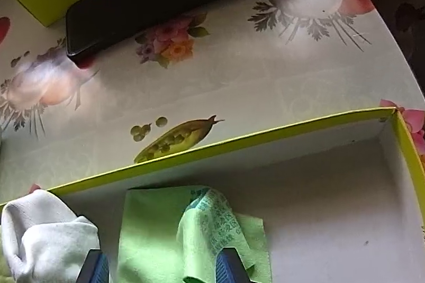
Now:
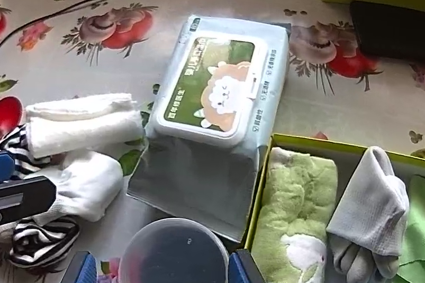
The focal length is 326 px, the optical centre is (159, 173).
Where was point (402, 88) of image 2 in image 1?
[125, 76]
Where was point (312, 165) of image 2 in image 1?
out of view
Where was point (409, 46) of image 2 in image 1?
[127, 19]
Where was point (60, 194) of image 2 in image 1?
out of view
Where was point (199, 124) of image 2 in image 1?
out of view
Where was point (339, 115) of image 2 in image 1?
[50, 154]
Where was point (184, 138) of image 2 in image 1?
out of view
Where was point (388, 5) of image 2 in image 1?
out of view
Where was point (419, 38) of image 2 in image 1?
out of view
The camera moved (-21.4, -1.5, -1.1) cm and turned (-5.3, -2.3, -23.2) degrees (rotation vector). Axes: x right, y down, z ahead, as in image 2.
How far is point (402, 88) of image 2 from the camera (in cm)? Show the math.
Same point in image 1: (125, 76)
Lens distortion: too large to triangulate
Depth ≈ 23.8 cm
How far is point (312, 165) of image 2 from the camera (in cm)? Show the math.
Same point in image 1: out of view, so can't triangulate
Depth ≈ 20.6 cm
